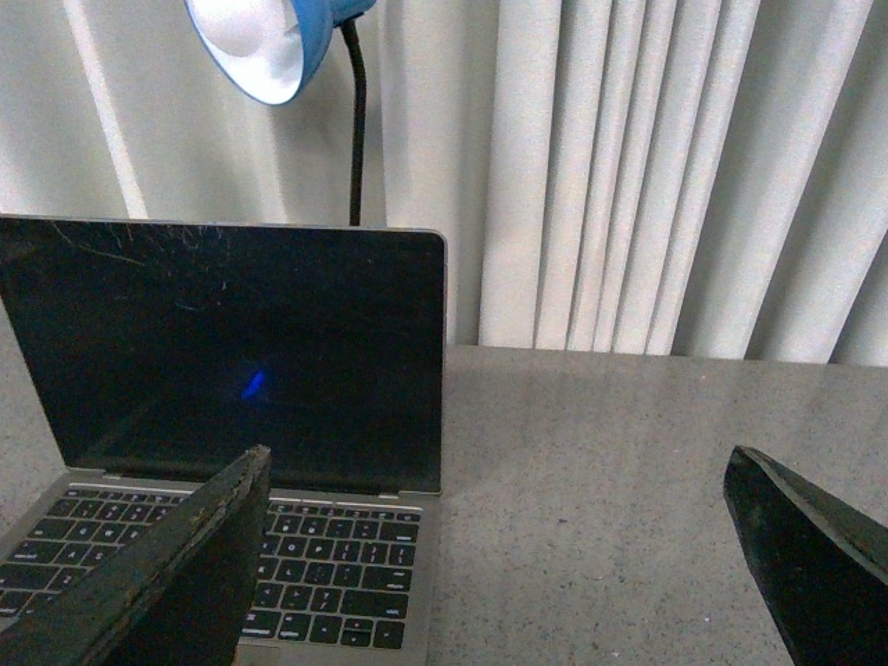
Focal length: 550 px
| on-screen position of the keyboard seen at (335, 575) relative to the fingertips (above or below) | below |
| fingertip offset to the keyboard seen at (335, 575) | 82 mm left, 249 mm down, 162 mm forward |
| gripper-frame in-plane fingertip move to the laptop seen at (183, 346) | 185 mm left, 119 mm down |
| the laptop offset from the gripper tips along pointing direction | 242 mm |
